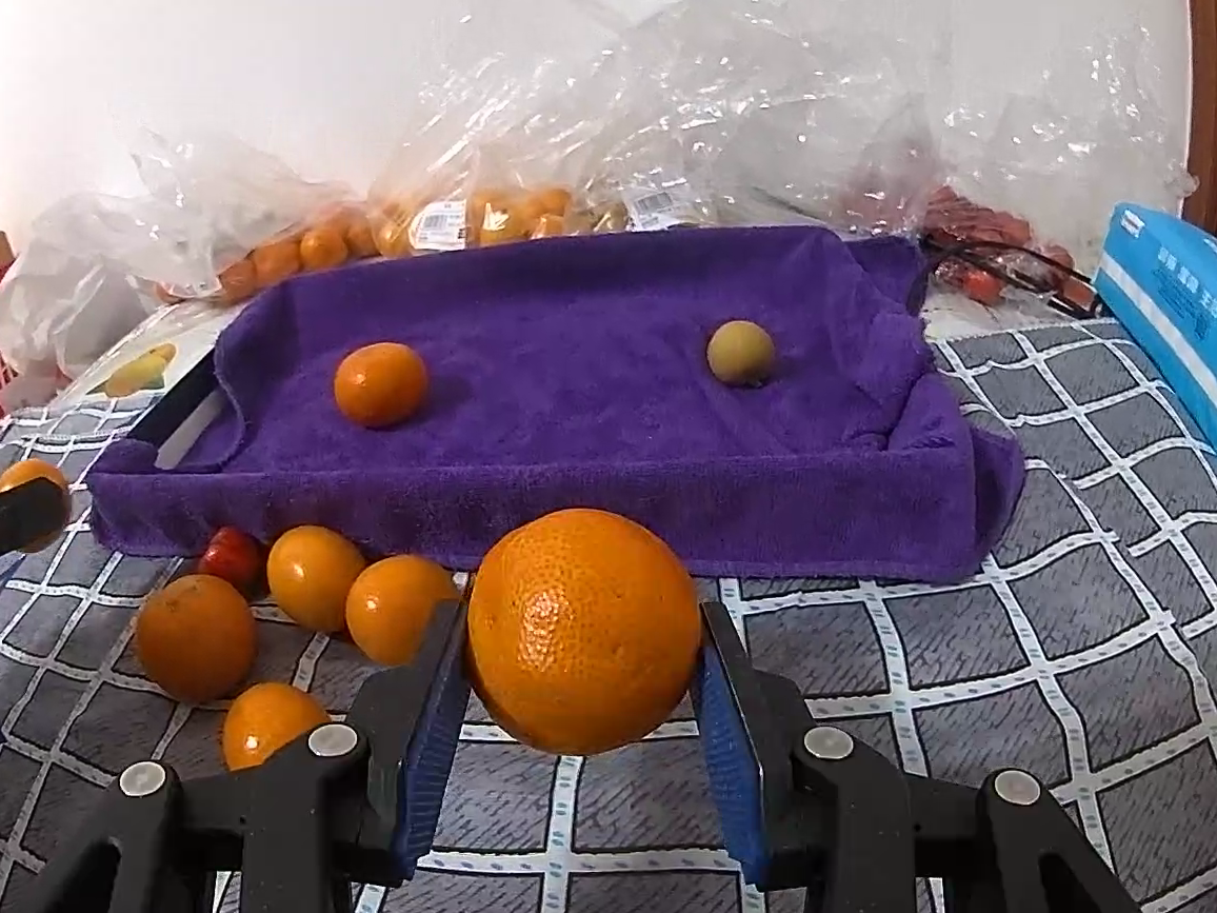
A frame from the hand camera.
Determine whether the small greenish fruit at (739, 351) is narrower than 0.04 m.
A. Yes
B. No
A
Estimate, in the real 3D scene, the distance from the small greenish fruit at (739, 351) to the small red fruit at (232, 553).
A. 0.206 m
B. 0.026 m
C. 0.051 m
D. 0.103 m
A
